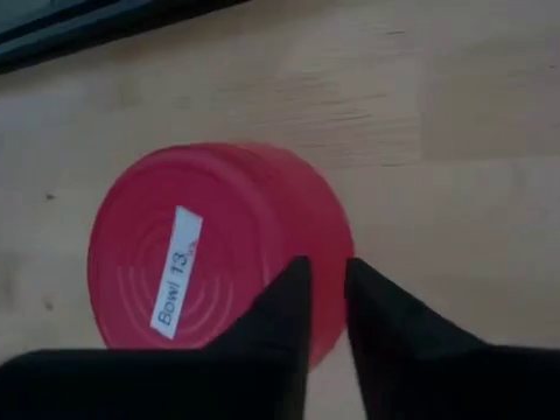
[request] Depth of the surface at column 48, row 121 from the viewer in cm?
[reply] 24.7 centimeters.
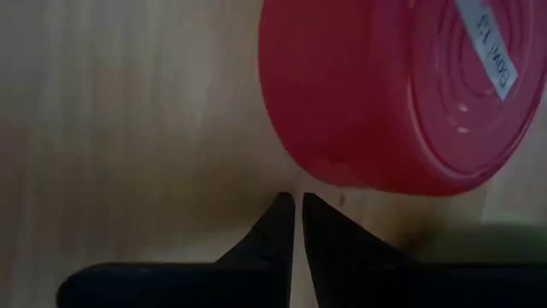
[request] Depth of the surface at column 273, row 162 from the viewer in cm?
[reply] 10.8 centimeters.
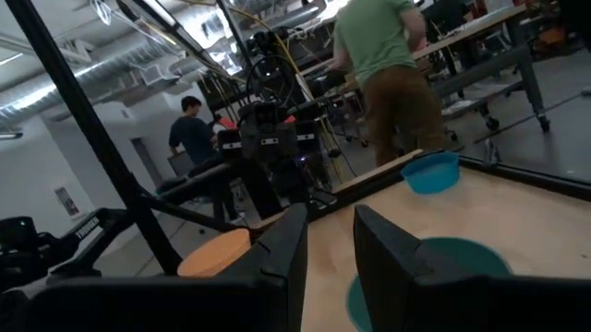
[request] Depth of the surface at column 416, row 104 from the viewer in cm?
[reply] 153.8 centimeters.
